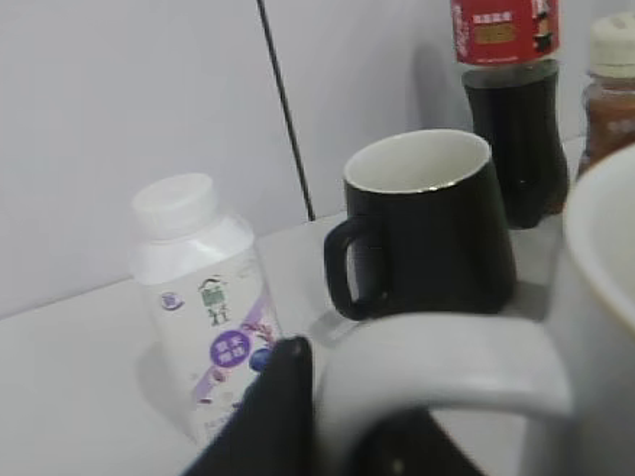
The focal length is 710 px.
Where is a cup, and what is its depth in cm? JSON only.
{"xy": [425, 232], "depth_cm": 36.1}
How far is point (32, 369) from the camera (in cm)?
43.9
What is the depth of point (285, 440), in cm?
8.5
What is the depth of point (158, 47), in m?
0.467
